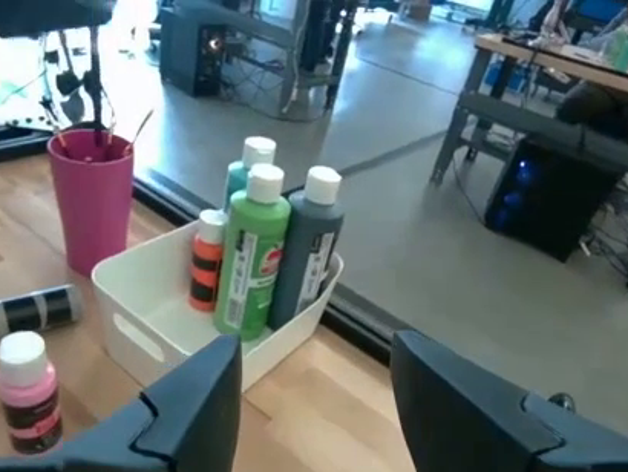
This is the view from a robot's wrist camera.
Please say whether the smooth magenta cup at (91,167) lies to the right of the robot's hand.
Nope
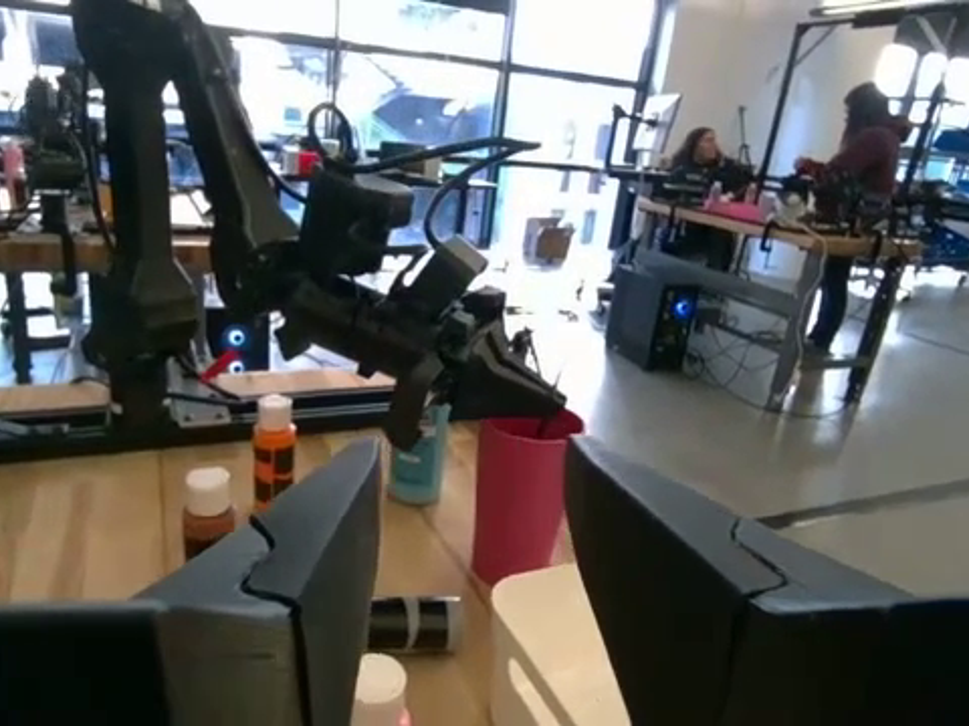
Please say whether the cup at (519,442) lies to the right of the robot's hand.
Yep
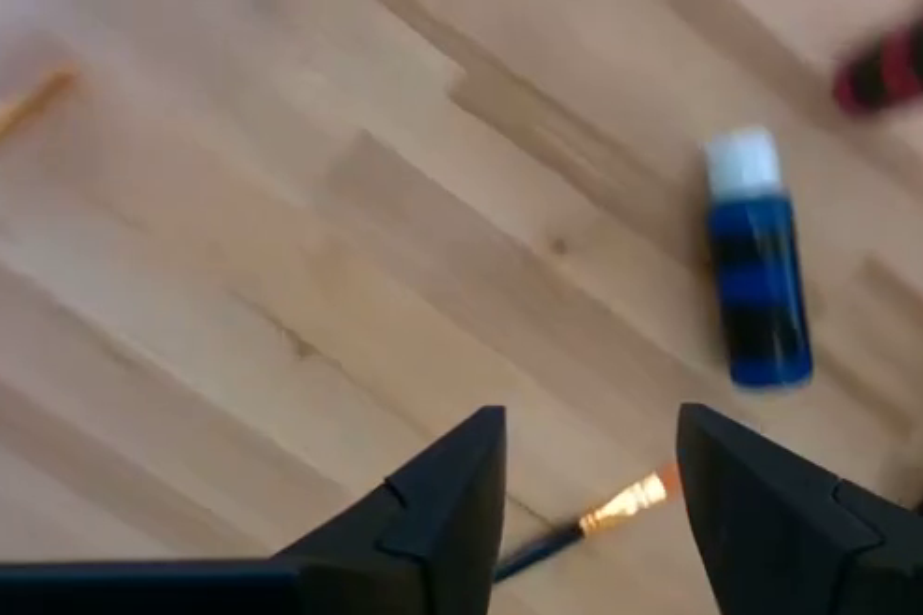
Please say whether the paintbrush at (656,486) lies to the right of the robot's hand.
Yep
